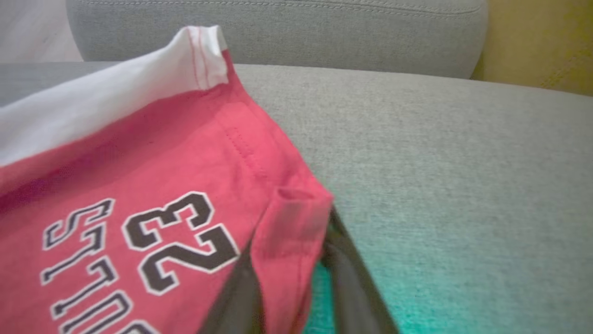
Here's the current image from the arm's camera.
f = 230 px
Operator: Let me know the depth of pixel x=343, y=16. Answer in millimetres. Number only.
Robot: 252
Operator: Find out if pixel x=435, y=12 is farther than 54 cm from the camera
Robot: No.
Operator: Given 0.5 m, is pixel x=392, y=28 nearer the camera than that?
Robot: Yes.
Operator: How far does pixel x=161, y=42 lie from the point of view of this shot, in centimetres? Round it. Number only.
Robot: 28
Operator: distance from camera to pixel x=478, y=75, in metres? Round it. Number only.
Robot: 0.33
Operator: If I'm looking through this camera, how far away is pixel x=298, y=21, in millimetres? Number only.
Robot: 257
